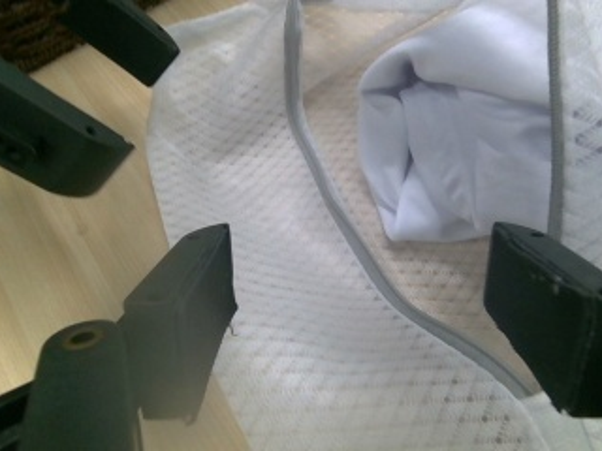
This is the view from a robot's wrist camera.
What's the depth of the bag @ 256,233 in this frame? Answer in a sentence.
The image puts the bag @ 256,233 at a depth of 20.0 cm.
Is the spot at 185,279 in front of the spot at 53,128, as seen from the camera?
yes
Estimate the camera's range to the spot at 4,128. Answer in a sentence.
The z-distance from the camera to the spot at 4,128 is 9.7 cm.
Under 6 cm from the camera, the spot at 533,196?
no
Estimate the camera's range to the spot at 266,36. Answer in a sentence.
The estimated depth of the spot at 266,36 from the camera is 21.4 cm.
